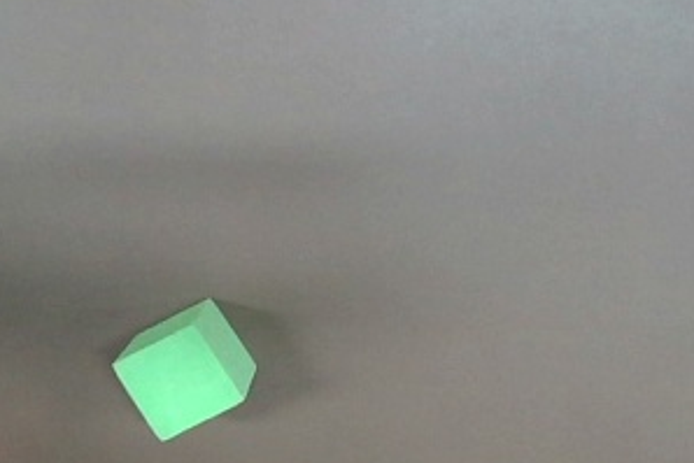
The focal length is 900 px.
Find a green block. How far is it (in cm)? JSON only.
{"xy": [185, 371], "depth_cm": 55.6}
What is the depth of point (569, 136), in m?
0.59
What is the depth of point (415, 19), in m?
0.58
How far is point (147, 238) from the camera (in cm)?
60.3
